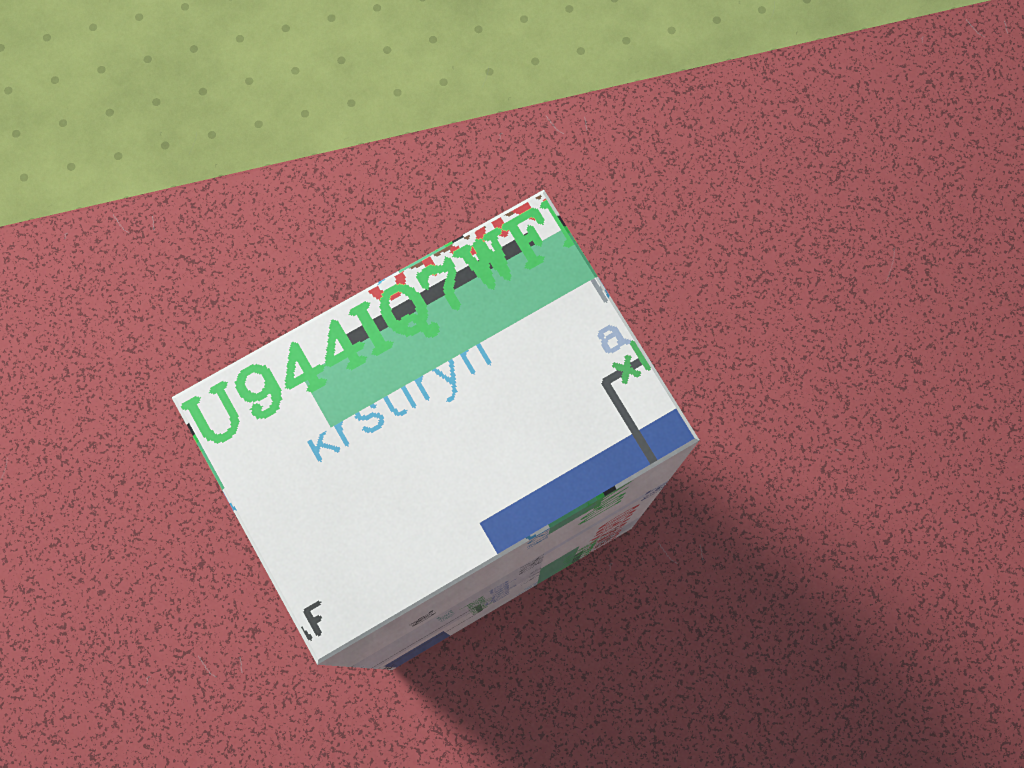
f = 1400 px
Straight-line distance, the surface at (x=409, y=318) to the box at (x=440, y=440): 0.028 m.
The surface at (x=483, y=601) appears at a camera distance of 0.395 m.
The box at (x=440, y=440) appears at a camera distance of 0.296 m.
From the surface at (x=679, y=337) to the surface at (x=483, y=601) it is 0.137 m.
